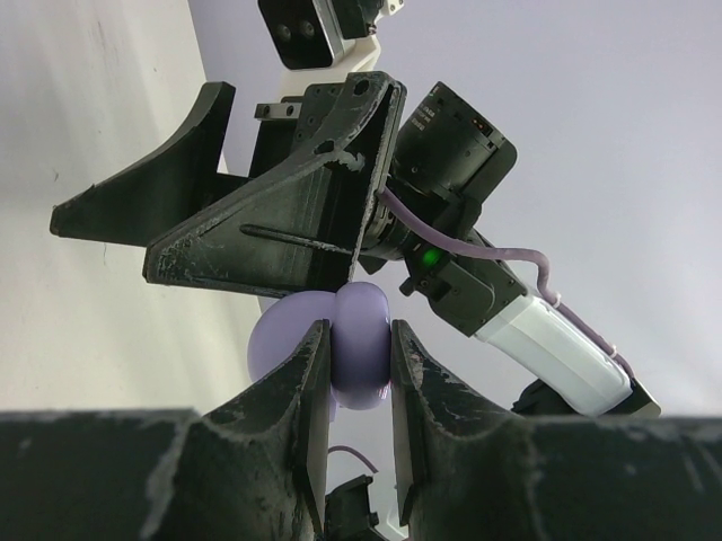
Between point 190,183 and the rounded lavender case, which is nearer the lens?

I'd say the rounded lavender case.

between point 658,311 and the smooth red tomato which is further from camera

This photo doesn't show any smooth red tomato.

